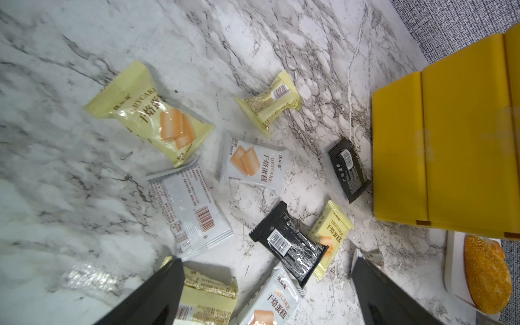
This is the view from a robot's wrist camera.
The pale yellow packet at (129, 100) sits 13.9 centimeters from the camera.
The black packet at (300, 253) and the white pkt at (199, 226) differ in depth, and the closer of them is the white pkt.
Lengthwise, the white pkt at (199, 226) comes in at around 7.8 centimeters.
